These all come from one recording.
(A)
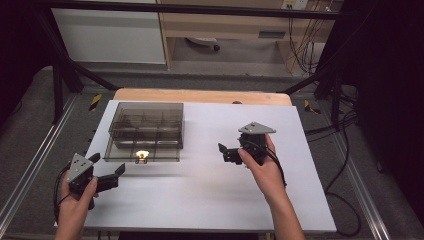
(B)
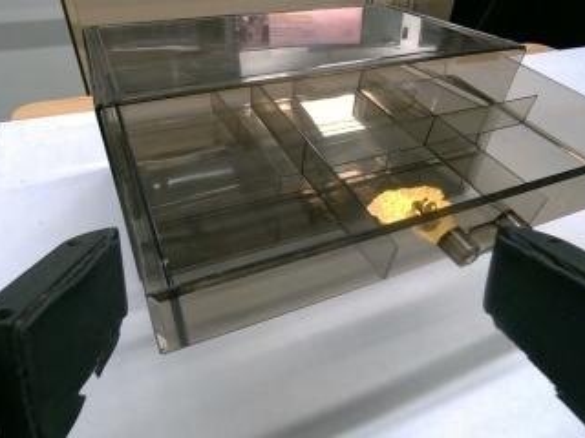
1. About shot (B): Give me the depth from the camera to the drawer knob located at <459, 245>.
13.9 centimeters
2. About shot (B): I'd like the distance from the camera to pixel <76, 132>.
34.0 centimeters
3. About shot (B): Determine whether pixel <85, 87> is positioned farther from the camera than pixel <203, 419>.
yes
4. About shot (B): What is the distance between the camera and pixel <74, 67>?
118.5 centimeters
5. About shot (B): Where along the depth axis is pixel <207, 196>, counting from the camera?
19.9 centimeters
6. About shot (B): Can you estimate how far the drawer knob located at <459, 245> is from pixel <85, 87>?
139.0 centimeters
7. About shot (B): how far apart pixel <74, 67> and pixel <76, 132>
105.5 centimeters
